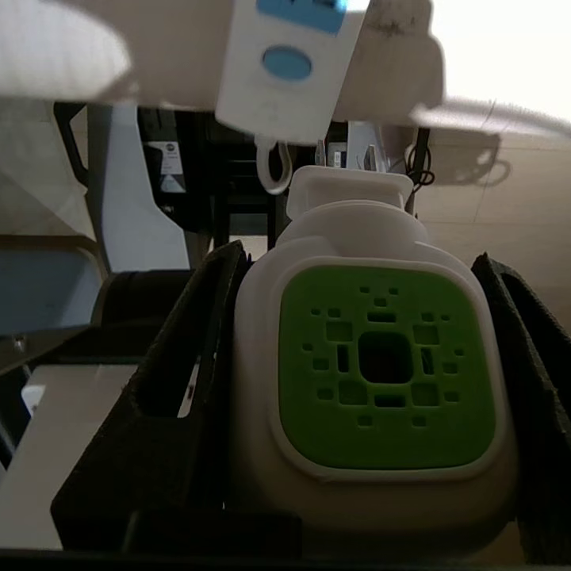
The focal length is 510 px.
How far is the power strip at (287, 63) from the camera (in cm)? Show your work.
Physical size ~ 5.9 cm
Edges: (226, 53), (345, 74)
Size in the image = sqrt((345 - 226)**2 + (74 - 53)**2) = 121 px
Distance = focal length * physical size / size in the image = 510 * 5.9 / 121 = 24.9 cm
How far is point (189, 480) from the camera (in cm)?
6.9
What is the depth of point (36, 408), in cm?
33.4
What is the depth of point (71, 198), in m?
1.191
